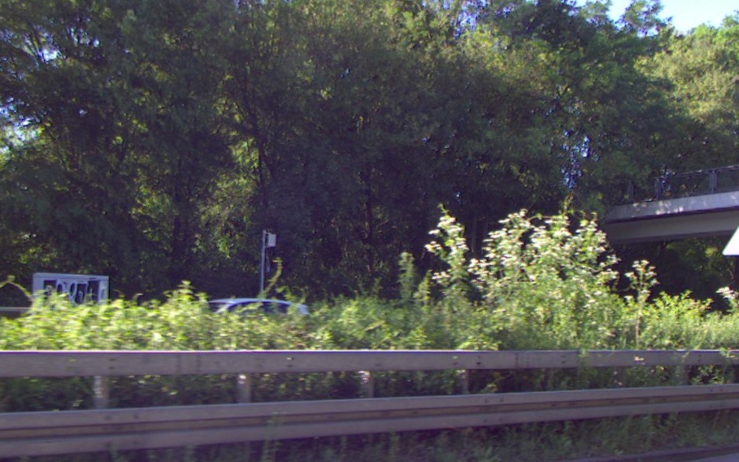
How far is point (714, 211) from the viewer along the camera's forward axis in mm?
36097

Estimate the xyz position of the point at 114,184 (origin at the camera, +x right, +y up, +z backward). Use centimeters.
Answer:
(-778, 143, -2382)

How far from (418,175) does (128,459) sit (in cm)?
2435

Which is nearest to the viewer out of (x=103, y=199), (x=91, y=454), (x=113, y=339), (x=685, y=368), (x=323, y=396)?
(x=91, y=454)

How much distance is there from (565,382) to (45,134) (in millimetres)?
19073

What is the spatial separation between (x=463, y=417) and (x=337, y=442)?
1.30 m

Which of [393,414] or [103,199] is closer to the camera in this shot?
[393,414]

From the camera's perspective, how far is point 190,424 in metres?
6.17

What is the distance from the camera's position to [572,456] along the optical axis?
28.4 ft

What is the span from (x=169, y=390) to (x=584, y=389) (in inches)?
192

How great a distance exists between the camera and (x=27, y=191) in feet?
72.7

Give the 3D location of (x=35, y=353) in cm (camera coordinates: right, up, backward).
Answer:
(-247, -85, -559)

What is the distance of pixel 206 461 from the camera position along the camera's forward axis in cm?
613

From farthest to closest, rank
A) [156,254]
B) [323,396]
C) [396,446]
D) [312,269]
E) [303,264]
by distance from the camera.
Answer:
1. [303,264]
2. [312,269]
3. [156,254]
4. [396,446]
5. [323,396]

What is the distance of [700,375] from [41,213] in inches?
675

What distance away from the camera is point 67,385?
20.9 ft

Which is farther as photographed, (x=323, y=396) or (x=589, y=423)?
(x=589, y=423)

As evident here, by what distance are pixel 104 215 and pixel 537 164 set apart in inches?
791

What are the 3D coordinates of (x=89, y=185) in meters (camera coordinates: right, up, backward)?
(-8.71, 1.42, -24.15)

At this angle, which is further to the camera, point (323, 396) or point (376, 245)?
point (376, 245)

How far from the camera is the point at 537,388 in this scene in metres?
8.76

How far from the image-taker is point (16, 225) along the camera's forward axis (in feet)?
73.5

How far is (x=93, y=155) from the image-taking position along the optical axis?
2295cm
